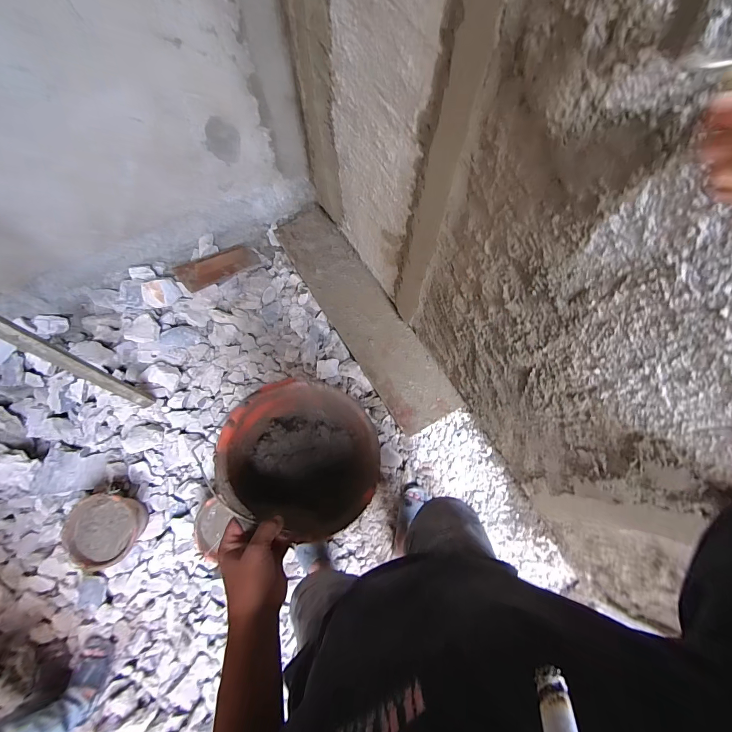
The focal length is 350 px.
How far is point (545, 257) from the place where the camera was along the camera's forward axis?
2.264ft

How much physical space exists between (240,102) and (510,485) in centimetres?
189.0

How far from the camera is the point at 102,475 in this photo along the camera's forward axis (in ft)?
4.940

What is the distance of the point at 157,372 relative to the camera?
62.36 inches

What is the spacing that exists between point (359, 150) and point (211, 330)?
110.9 centimetres

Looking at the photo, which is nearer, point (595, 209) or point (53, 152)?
point (595, 209)

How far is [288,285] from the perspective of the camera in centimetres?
186.5

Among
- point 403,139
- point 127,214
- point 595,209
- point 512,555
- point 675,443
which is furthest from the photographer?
point 127,214

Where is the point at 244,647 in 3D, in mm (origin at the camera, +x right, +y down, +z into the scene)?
(-134, 313, 385)

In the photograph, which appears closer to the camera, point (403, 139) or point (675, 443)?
point (675, 443)

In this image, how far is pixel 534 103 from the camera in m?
0.540

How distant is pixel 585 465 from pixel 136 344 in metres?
1.891

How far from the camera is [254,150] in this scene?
5.086 feet

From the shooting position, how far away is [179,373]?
1641 millimetres

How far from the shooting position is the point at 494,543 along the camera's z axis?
54.89 inches

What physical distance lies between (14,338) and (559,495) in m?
1.745

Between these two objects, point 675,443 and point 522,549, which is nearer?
point 675,443

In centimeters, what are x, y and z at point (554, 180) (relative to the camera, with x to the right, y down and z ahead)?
(31.7, -31.3, 58.6)

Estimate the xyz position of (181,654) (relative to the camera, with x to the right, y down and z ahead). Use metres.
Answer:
(-0.676, 1.062, 1.277)

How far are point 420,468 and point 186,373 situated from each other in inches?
46.63

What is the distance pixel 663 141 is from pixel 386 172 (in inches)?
31.93

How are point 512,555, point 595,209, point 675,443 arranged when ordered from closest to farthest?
point 595,209
point 675,443
point 512,555

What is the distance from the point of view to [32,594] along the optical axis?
139.4 cm
